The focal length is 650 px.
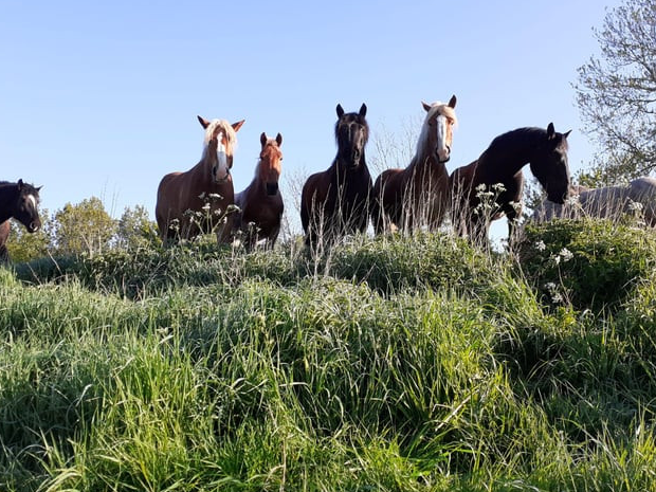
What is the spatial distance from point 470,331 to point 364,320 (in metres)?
0.69

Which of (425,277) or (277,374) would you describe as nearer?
(277,374)

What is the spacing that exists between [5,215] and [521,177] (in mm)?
9585

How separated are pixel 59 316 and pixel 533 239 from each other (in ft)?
14.6

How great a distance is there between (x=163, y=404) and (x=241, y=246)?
4553 mm

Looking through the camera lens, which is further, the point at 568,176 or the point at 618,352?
the point at 568,176

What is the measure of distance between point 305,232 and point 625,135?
491 inches

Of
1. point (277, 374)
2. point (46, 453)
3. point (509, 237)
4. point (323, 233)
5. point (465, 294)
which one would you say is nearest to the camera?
point (46, 453)

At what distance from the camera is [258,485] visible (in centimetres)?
298

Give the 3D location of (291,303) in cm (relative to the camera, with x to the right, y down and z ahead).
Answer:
(-24, 38, 431)

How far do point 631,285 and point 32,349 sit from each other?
15.3ft

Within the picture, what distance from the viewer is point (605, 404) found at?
12.7 feet

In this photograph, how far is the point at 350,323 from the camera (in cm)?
421

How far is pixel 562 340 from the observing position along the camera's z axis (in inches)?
181

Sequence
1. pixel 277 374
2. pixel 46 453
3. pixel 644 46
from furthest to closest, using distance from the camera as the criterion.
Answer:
pixel 644 46 → pixel 277 374 → pixel 46 453

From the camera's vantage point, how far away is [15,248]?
30398 millimetres

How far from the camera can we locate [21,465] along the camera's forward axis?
320 centimetres

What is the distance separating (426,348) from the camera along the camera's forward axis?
3.90 m

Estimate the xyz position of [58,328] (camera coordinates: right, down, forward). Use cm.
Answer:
(-207, 63, 505)

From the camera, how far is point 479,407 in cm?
367

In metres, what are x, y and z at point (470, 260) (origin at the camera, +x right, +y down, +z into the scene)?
(1.33, 0.14, 6.11)

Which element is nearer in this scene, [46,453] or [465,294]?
[46,453]

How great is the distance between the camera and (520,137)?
8068mm
